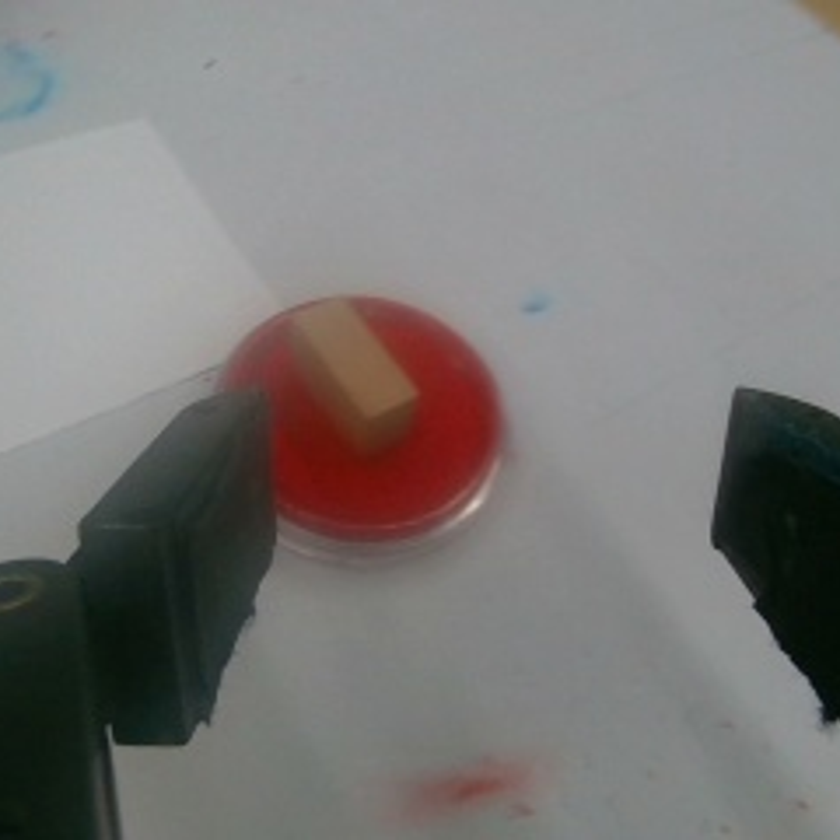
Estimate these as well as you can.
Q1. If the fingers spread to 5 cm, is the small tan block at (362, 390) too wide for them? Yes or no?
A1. No

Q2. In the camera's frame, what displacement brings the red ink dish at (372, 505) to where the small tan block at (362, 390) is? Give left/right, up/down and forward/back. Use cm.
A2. 0.2 cm to the left, 2.8 cm up, 1.1 cm back

